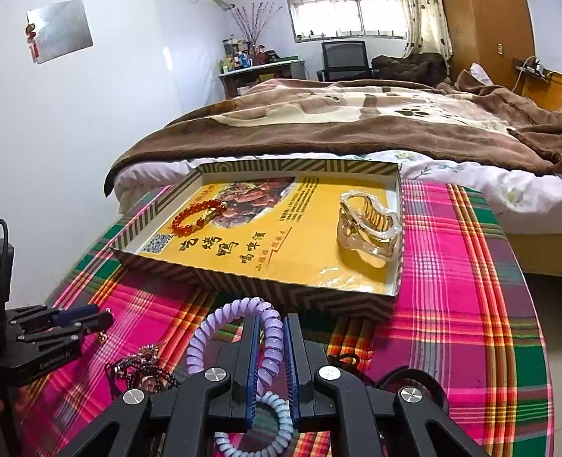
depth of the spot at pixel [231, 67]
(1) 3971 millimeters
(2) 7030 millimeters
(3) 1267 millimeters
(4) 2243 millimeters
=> 4
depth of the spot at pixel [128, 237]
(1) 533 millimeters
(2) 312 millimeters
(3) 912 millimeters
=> 2
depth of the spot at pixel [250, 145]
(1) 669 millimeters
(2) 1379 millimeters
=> 1
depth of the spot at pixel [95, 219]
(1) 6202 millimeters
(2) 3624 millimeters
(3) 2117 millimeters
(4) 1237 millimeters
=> 4
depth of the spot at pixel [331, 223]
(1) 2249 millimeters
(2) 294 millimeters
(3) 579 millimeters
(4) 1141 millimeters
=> 2
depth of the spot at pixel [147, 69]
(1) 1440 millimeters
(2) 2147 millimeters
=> 1
